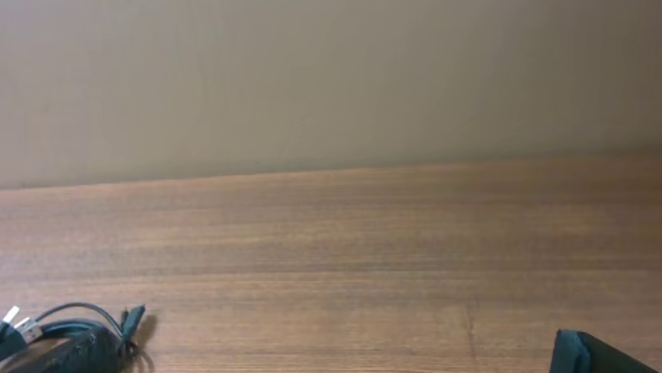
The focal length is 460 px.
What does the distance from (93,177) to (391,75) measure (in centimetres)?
46.3

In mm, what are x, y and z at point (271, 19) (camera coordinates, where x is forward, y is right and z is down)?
(568, -73, -208)

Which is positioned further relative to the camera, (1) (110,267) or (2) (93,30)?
(2) (93,30)

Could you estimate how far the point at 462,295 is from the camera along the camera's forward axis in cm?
37.7

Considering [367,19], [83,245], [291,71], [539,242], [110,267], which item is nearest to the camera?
[539,242]

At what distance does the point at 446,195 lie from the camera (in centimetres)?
53.3

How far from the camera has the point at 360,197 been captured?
552 millimetres

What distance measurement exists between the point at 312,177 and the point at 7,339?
36.9 centimetres

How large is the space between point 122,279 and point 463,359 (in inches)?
12.91

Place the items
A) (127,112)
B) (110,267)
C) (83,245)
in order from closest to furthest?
1. (110,267)
2. (83,245)
3. (127,112)

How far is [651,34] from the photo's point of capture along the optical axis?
0.54 metres

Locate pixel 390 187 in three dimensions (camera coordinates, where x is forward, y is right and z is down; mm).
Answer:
(567, 74, 1)

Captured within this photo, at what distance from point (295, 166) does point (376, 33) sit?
21.3 cm

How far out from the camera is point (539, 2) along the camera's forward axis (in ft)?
1.76

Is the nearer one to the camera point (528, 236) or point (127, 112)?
point (528, 236)

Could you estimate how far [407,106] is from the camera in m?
0.61

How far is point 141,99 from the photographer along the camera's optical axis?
62.9cm

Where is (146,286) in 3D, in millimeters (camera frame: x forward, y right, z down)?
(438, -175, 95)

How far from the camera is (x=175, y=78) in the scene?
61.2cm

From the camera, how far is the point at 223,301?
15.90 inches

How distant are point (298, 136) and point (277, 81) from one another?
0.08 m

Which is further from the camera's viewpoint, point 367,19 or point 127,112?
point 127,112

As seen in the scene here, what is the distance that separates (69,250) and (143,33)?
282mm
